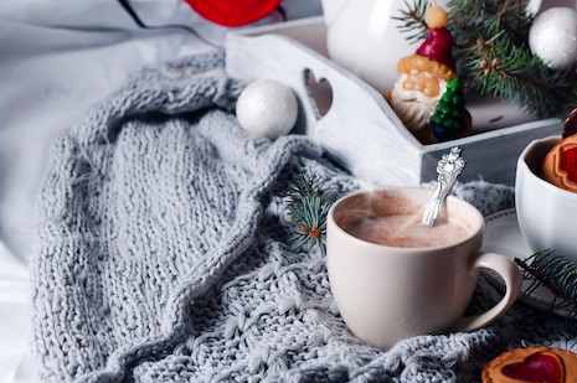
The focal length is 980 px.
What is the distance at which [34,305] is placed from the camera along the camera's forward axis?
29.9 inches

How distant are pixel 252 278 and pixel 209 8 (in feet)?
2.02

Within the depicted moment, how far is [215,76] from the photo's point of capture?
1.11 m

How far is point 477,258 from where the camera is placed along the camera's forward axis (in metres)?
0.67

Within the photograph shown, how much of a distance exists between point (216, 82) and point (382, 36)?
0.62 ft

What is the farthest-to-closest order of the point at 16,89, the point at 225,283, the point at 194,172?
the point at 16,89
the point at 194,172
the point at 225,283

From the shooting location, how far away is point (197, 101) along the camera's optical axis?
3.49 feet

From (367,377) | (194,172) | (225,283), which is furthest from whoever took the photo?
(194,172)

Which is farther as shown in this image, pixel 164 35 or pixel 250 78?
pixel 164 35

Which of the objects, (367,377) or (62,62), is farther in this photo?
(62,62)

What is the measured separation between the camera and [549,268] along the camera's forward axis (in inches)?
28.1

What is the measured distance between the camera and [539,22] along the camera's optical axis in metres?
0.97

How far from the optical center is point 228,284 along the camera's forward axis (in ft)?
2.51

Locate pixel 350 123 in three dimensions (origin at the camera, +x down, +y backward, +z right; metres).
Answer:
(-0.07, -0.94, 0.06)

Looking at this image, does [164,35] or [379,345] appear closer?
[379,345]

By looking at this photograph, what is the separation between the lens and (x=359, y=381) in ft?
2.09

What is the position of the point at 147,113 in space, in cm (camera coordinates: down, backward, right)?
(-8, -106, -15)

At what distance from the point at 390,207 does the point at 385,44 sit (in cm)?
34

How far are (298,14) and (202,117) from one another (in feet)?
1.13

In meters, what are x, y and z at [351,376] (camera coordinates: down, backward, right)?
(0.12, -0.64, 0.04)

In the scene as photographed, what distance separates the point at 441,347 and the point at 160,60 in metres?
0.74

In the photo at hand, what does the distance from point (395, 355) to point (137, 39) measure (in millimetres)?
790

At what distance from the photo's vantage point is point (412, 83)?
3.07 feet
